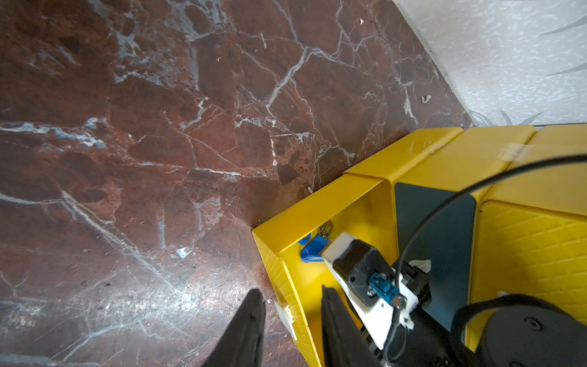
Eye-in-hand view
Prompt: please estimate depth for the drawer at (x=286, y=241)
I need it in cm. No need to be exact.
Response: Around 18 cm.

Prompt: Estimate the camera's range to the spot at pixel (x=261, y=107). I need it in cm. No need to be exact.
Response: It's roughly 21 cm from the lens.

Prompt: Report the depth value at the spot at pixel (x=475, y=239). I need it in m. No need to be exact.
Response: It's roughly 0.18 m from the lens.

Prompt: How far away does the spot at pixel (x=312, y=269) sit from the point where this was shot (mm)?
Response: The depth is 283 mm.

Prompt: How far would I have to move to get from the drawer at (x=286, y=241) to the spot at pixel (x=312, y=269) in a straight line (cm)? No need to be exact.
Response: Somewhere around 12 cm.

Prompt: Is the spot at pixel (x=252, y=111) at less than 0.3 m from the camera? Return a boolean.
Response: True

